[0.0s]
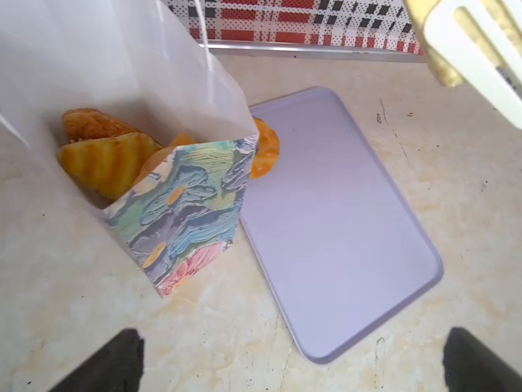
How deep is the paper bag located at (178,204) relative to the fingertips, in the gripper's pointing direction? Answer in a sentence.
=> In the gripper's forward direction, the gap from the tips to the paper bag located at (178,204) measures 15.8 cm.
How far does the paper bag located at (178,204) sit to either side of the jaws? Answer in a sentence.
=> The left/right displacement of the paper bag located at (178,204) relative to the tool tip is 9.1 cm to the left.
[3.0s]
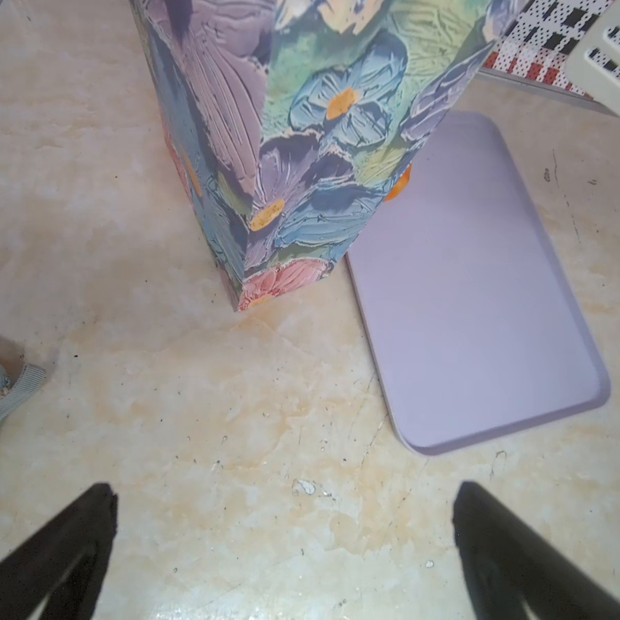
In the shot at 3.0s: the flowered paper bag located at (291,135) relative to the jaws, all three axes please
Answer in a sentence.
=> Seen from the gripper's frame, the fingertips reach the flowered paper bag located at (291,135) by moving 0.6 cm to the right, 8.1 cm up and 11.8 cm forward.
